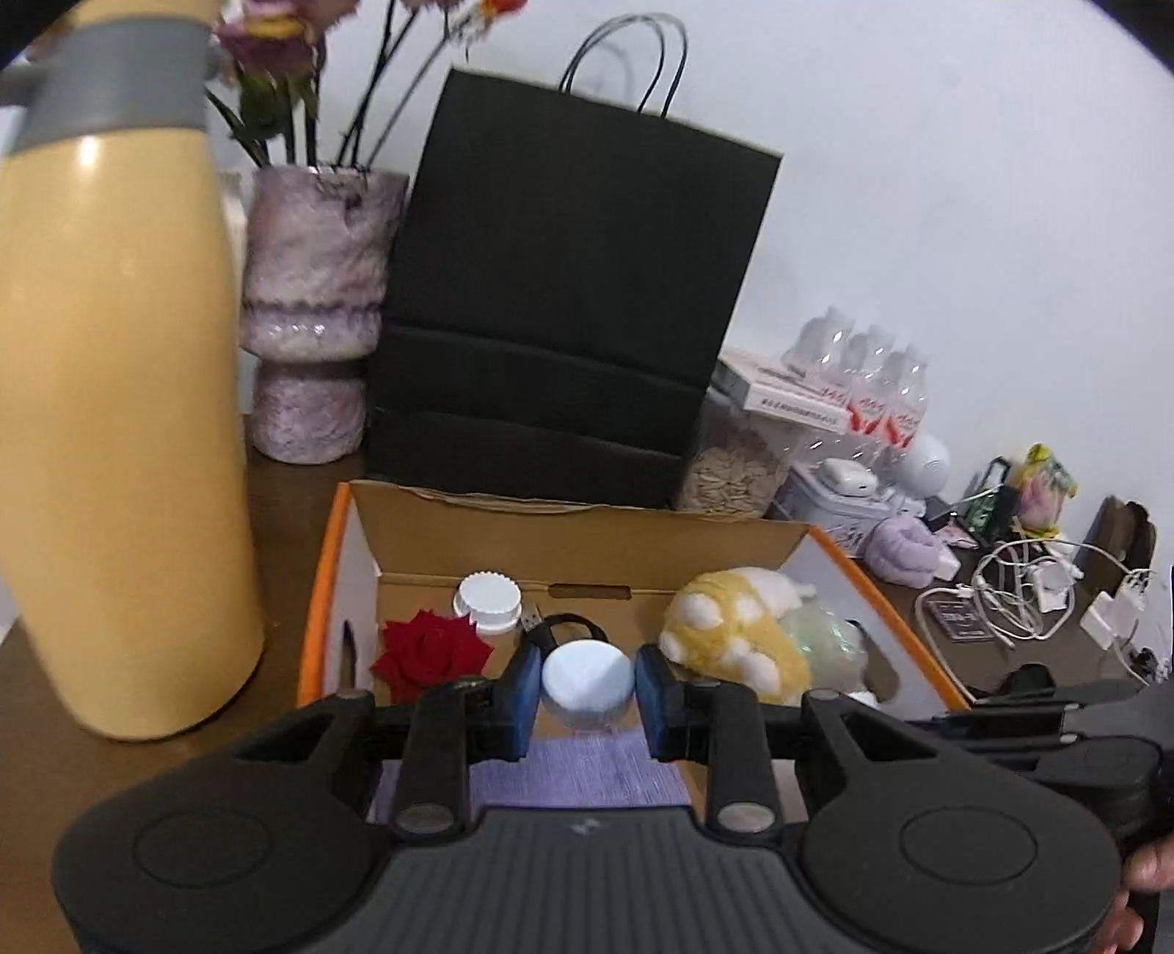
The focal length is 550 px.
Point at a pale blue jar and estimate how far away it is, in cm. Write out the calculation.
Pixel: (588, 683)
Edge pixels: (587, 639), (587, 731)
Apparent size = 731 − 639 = 92 px
Real size ≈ 2.6 cm
Distance from the camera = focal length × real size / apparent size = 550 × 2.6 / 92 = 15.5 cm
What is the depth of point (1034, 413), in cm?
59.5
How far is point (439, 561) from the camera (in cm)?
31.8
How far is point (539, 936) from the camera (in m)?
0.042
